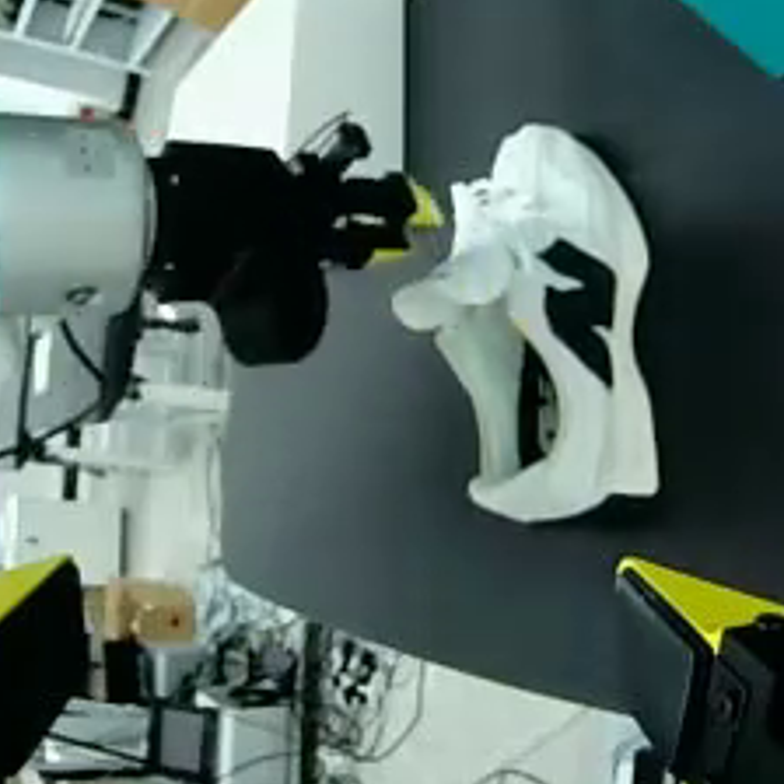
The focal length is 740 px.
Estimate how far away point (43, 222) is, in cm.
29.4
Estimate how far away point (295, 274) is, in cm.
36.6
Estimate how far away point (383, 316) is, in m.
0.75
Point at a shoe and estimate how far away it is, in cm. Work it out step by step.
Pixel: (544, 274)
Endpoints: (451, 366), (642, 288)
Size in pixels = √((642 - 451)² + (366 - 288)²) = 206 px
Physical size ≈ 14.0 cm
Depth = focal length × physical size / size in pixels = 740 × 14.0 / 206 = 50.3 cm
